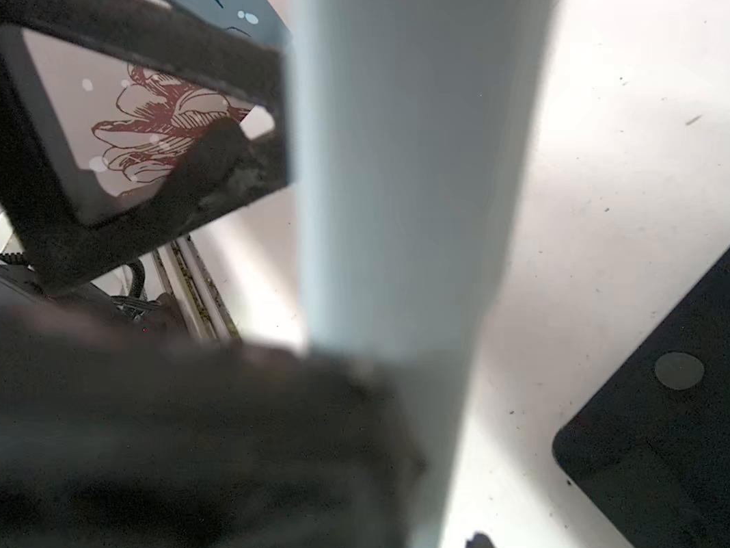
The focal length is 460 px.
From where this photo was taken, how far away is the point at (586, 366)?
approx. 21.5cm

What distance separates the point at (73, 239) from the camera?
approx. 10.7cm

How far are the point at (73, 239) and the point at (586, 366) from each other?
approx. 20.8cm

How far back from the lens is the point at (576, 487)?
approx. 19.3cm

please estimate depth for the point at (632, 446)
approx. 18.4cm

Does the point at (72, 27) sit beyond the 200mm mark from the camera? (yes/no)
no

